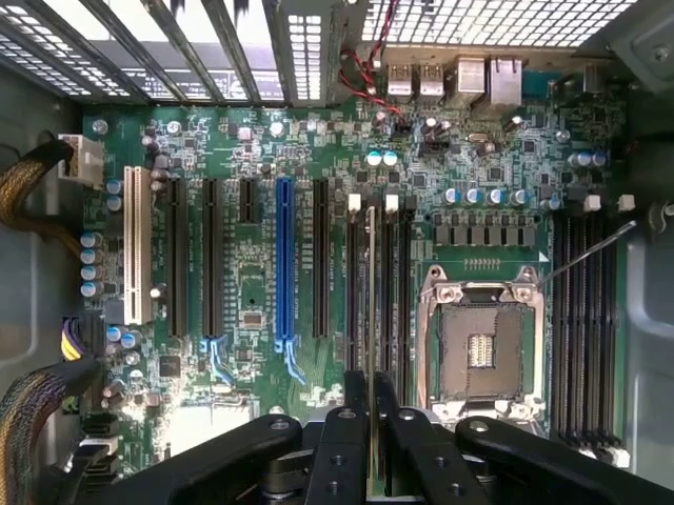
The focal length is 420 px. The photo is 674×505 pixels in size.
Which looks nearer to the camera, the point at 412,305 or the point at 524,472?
the point at 524,472

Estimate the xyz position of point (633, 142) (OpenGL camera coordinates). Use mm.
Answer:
(176, 68, -242)

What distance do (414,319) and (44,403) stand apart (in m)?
0.182

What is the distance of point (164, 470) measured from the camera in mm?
80

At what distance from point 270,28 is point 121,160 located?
13.0 cm

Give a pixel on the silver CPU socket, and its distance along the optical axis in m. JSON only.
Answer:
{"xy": [480, 342], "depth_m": 0.245}

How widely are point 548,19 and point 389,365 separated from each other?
7.46 inches

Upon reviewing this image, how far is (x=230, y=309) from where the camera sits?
0.787 ft

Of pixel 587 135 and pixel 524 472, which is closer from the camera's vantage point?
pixel 524 472

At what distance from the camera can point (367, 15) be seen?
0.179 metres

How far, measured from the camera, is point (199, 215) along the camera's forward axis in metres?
0.238

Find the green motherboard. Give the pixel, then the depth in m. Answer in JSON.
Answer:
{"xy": [253, 295], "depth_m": 0.241}

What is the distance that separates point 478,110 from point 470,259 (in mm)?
85

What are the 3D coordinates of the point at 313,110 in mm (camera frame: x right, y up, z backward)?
(-13, 85, -240)

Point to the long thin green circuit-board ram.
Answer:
(370, 305)

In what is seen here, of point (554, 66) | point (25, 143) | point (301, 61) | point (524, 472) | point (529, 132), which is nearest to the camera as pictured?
point (524, 472)

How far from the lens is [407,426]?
0.336ft

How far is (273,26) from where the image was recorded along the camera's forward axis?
0.501 feet

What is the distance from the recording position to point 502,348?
0.246 m

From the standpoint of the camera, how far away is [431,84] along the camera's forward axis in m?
0.226
